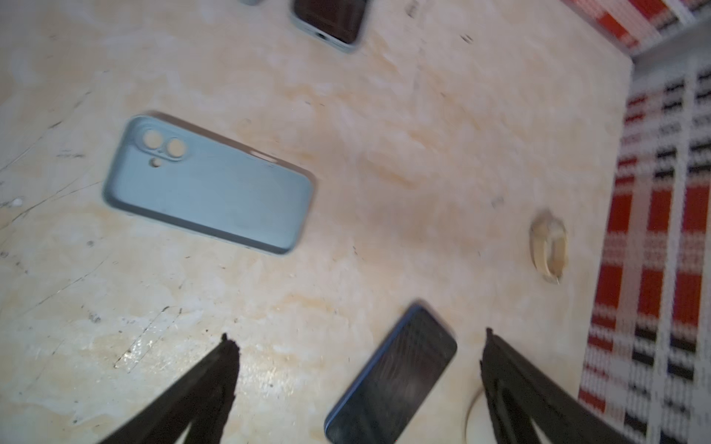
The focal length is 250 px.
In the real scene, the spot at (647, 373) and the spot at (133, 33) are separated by 671 millimeters, point to point.
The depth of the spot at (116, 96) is 199 millimeters.
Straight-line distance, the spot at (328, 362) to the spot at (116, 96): 280 millimeters.
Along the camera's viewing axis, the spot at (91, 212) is 191 millimeters out.
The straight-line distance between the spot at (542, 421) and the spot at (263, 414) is 236 millimeters.
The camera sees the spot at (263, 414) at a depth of 221 millimeters.
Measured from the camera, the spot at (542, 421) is 65 millimeters away.
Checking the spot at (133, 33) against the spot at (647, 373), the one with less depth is the spot at (133, 33).
